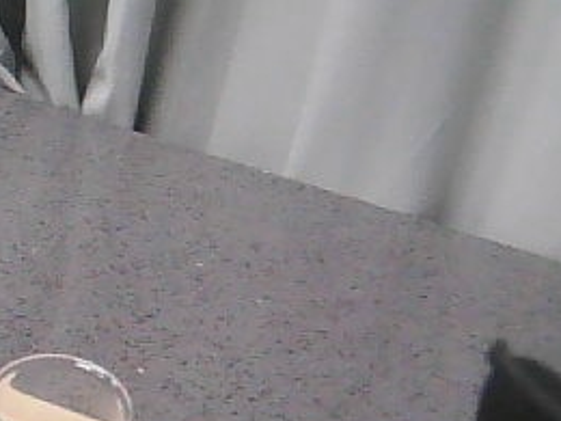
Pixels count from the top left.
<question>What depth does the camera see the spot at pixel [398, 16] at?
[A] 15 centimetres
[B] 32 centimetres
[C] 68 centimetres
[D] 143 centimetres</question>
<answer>[C] 68 centimetres</answer>
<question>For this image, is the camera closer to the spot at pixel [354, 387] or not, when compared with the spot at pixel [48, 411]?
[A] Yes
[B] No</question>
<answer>[B] No</answer>
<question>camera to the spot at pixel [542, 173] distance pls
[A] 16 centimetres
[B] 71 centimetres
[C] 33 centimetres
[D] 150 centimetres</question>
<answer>[B] 71 centimetres</answer>
